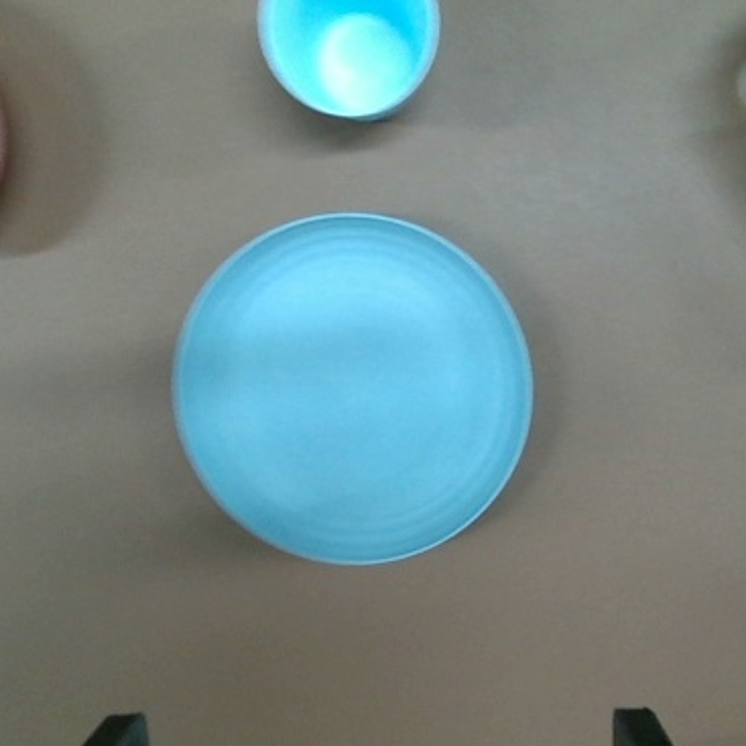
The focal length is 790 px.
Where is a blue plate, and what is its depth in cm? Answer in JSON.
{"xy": [352, 368], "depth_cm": 46.0}
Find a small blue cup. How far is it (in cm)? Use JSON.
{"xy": [346, 9], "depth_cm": 40.9}
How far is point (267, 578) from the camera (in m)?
0.489
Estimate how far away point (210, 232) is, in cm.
44.4
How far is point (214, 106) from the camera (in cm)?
42.9
